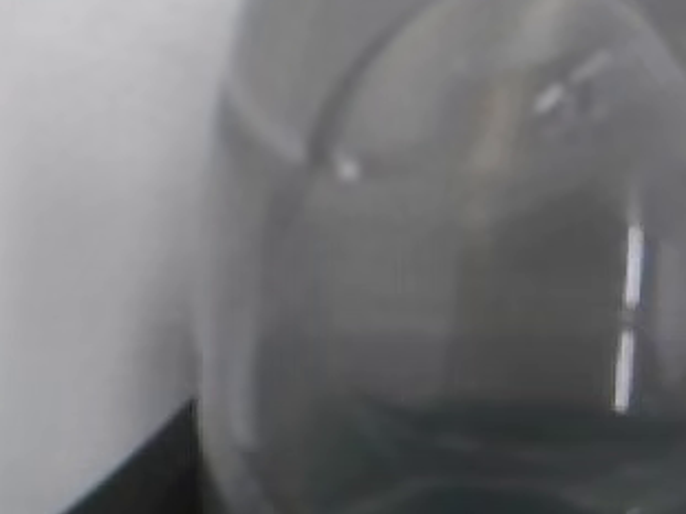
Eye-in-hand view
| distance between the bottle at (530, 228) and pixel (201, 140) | 39 mm. |
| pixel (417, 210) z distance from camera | 127 mm. |
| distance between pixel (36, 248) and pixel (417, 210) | 45 mm. |
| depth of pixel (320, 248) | 128 mm. |
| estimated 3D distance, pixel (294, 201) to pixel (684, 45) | 48 mm. |
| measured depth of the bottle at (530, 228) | 127 mm. |
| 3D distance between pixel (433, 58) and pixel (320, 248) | 26 mm. |
